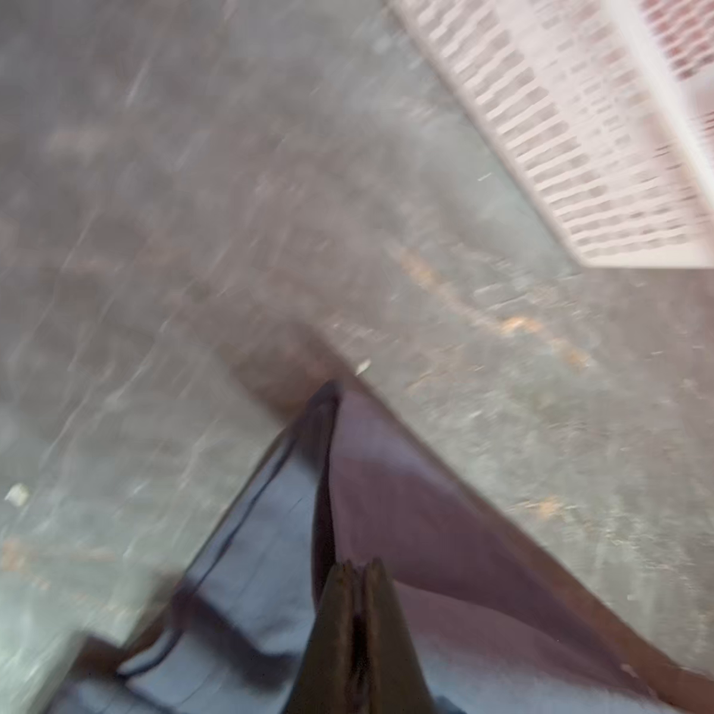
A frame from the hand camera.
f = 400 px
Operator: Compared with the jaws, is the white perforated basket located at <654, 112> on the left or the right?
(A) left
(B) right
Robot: B
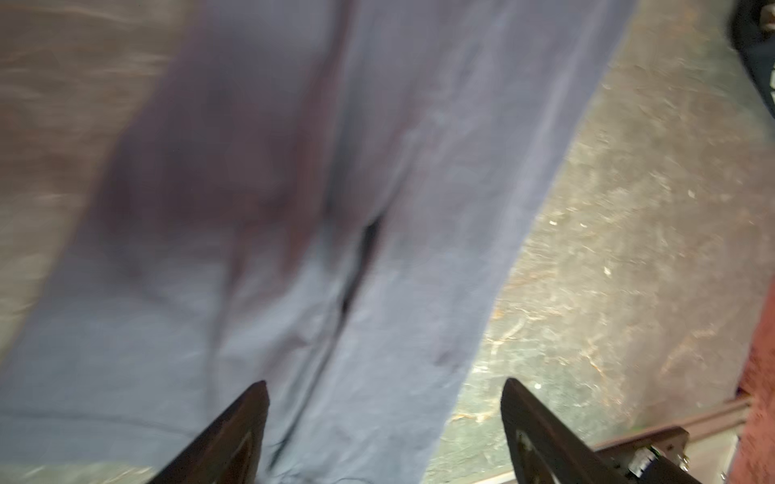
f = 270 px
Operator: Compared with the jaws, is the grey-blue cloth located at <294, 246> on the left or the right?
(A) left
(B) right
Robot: A
